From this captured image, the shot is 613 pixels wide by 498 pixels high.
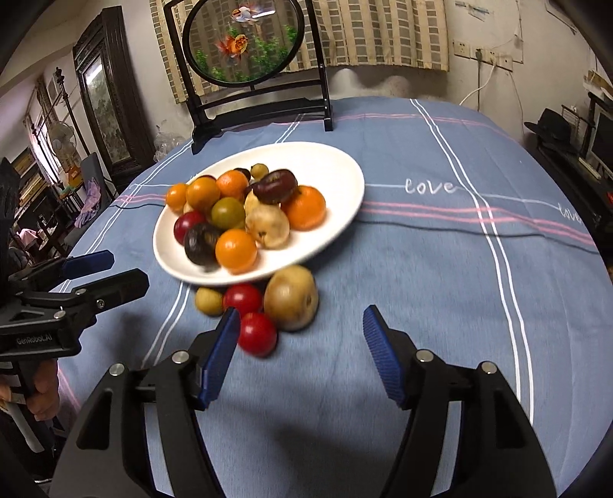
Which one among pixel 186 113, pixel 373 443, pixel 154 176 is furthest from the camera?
pixel 186 113

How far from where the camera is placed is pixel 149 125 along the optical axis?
4.076 ft

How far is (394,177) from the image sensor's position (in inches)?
10.97

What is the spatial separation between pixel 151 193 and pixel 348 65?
38.98 inches

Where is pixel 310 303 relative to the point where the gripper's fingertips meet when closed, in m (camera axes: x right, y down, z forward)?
(0.004, 0.001, 0.034)

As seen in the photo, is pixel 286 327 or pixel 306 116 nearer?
pixel 286 327

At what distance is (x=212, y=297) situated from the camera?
0.18 meters

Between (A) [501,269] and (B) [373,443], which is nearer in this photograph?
(B) [373,443]

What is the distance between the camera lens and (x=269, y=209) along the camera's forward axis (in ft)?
0.67

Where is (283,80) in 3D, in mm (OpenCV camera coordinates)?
(-92, -792, 894)

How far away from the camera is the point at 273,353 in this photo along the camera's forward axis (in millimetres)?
161

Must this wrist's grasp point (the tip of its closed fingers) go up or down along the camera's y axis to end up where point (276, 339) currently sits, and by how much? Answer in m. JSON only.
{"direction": "down", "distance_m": 0.027}

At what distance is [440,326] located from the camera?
0.481ft

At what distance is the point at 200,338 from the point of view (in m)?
0.09

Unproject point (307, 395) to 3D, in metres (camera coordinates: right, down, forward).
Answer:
(0.003, 0.096, 0.134)

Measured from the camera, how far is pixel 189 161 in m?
0.49

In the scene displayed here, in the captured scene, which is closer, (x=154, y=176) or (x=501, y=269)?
(x=501, y=269)

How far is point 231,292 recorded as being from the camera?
174 millimetres

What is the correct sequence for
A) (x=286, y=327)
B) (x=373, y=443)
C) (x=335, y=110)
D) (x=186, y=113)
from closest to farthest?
(x=373, y=443) → (x=286, y=327) → (x=335, y=110) → (x=186, y=113)

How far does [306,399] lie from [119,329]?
216mm

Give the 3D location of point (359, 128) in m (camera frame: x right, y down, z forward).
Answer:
(0.112, -0.241, 0.414)

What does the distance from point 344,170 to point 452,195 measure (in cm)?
13.4

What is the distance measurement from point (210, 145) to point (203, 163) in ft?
0.38

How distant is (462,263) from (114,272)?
425mm

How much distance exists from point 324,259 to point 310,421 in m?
0.14

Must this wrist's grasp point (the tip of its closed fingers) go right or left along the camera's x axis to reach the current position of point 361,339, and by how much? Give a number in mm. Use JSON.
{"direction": "right", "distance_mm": 40}

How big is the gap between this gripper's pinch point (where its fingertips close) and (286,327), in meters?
0.04
